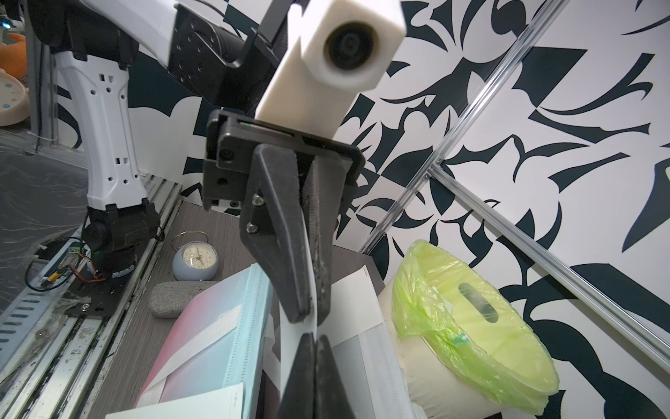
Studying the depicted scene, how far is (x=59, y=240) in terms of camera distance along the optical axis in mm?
421

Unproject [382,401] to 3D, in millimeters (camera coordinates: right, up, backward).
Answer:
(64, -186, -246)

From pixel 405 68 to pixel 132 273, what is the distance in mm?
789

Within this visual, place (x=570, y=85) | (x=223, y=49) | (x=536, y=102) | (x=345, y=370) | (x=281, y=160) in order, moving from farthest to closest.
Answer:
1. (x=536, y=102)
2. (x=570, y=85)
3. (x=345, y=370)
4. (x=223, y=49)
5. (x=281, y=160)

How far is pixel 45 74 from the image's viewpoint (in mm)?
487

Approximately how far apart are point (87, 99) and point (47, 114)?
0.379 metres

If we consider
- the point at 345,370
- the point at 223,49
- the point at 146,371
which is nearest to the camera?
the point at 223,49

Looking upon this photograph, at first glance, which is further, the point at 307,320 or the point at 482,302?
the point at 482,302

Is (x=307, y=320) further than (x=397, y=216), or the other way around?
(x=397, y=216)

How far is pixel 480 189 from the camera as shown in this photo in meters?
0.684

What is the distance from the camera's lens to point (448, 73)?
0.677 m

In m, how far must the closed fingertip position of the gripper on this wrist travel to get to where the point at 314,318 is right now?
0.011

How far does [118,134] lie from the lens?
1.121 feet

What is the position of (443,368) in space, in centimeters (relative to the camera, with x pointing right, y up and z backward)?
(17.0, -20.7, -33.0)

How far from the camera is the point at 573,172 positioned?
51.4 cm

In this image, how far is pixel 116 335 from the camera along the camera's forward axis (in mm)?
373

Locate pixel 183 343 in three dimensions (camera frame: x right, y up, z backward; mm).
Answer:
(-161, -142, -272)

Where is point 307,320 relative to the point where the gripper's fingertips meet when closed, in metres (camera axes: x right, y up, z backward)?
(-0.007, 0.007, -0.005)

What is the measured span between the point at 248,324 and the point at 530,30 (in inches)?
37.21

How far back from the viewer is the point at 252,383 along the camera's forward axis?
0.202 m

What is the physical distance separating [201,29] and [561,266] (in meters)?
0.708

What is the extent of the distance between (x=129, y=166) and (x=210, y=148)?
0.327 metres

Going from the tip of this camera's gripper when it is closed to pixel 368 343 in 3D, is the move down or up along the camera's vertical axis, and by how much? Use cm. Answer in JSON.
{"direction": "down", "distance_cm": 10.2}

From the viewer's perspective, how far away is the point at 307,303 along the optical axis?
0.096m

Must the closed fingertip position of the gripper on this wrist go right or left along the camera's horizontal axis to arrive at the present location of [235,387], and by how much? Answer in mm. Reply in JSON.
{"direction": "left", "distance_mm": 73}

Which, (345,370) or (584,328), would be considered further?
(584,328)

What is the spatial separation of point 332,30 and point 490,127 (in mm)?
807
